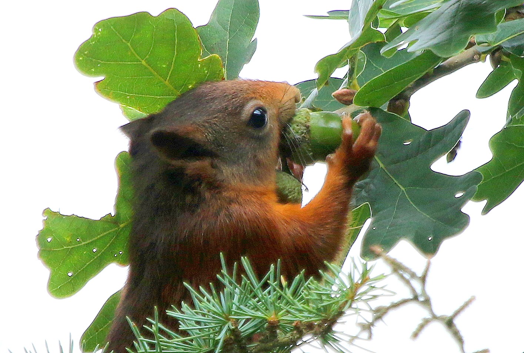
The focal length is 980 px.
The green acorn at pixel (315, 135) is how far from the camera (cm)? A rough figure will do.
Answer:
32 centimeters
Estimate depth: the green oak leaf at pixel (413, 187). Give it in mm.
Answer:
310 millimeters
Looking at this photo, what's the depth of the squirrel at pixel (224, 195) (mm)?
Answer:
331 millimeters
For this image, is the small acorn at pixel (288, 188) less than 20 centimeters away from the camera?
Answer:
nope
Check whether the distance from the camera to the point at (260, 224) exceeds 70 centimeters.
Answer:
nope
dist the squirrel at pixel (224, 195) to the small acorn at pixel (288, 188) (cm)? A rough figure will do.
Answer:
2 centimeters
